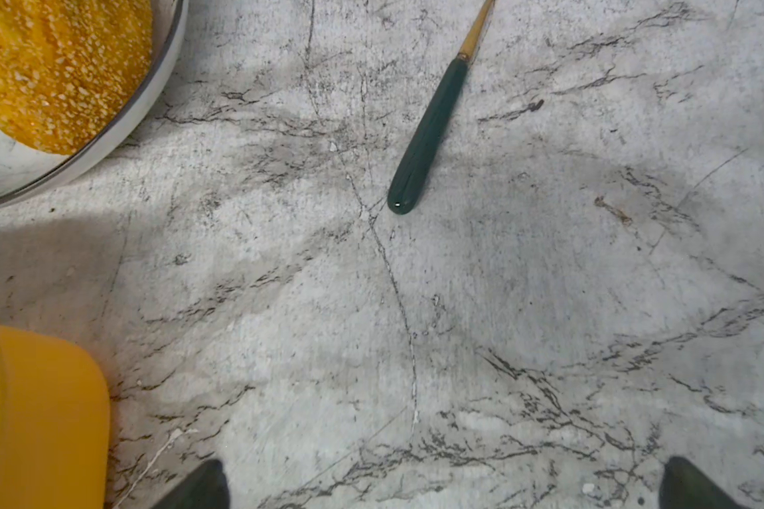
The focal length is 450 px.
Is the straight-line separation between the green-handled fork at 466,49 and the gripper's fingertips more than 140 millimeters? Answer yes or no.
yes
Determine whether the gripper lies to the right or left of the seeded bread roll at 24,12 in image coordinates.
right
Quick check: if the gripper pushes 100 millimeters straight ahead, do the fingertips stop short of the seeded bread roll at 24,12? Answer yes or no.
yes
